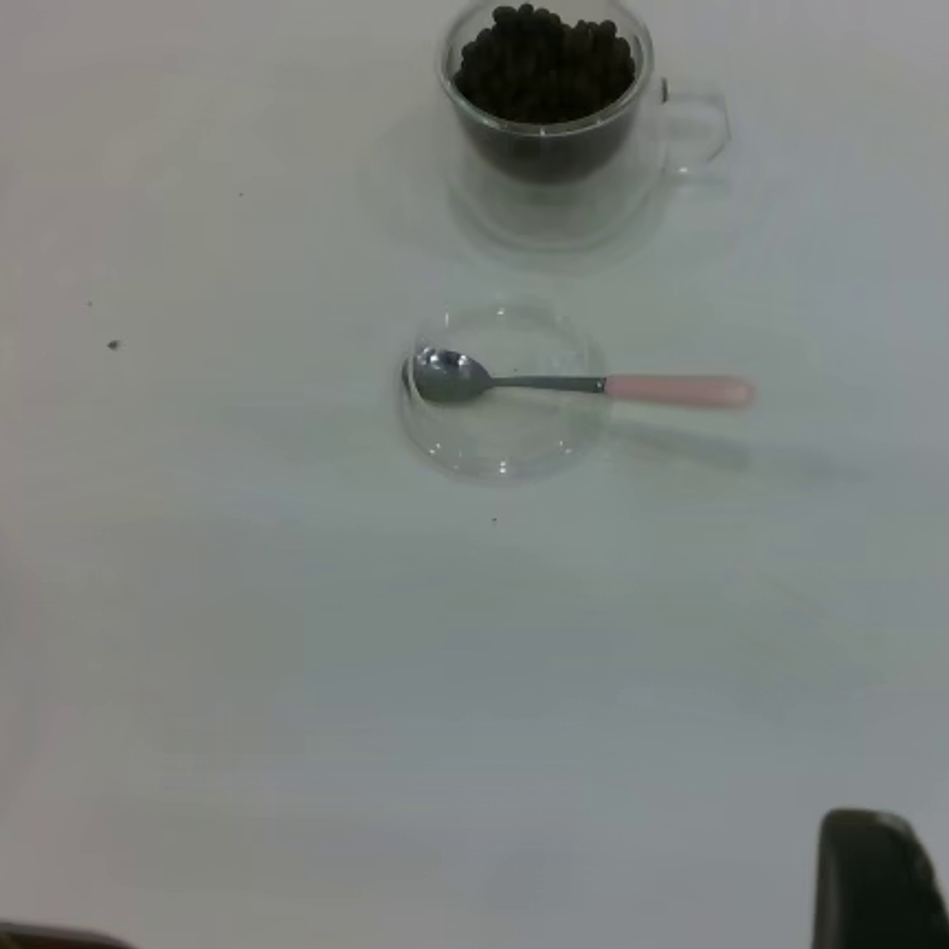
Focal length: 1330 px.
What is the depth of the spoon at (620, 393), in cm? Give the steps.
Physical span ≈ 13.8 cm
Endpoints: (412, 373), (745, 406)
Apparent span = √((745 - 412)² + (406 - 373)²) = 335 px
Distance from the camera = focal length · physical span / apparent span = 1330 · 13.8 / 335 = 54.8 cm
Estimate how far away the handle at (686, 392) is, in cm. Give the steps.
Physical span ≈ 6.1 cm
Endpoints: (605, 392), (752, 392)
Apparent span = 752 - 605 = 147 px
Distance from the camera = focal length · physical span / apparent span = 1330 · 6.1 / 147 = 55.2 cm
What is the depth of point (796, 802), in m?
0.473
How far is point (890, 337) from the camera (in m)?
0.565
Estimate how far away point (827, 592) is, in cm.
51.1
